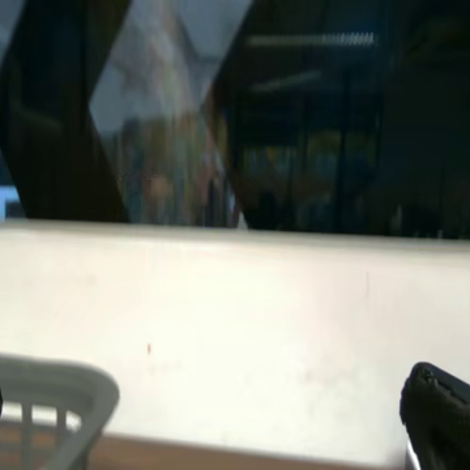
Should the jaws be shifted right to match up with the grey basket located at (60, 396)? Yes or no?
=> no
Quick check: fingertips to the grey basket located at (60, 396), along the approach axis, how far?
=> 208 millimeters
